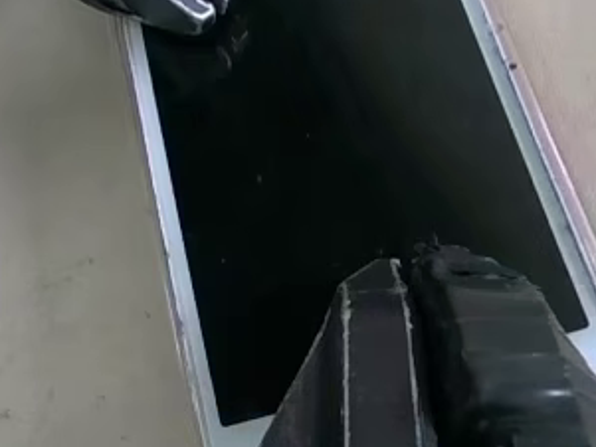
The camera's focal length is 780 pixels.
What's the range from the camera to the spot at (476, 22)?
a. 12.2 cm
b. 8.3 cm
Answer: a. 12.2 cm
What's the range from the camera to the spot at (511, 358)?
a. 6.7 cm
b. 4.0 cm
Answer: a. 6.7 cm
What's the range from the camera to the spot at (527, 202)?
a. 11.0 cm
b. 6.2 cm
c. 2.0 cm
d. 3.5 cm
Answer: a. 11.0 cm
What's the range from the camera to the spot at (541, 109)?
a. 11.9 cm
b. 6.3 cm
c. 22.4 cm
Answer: a. 11.9 cm
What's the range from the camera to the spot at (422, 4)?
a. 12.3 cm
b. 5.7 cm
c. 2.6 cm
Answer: a. 12.3 cm
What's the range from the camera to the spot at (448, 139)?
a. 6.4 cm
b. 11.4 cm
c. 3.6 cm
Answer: b. 11.4 cm
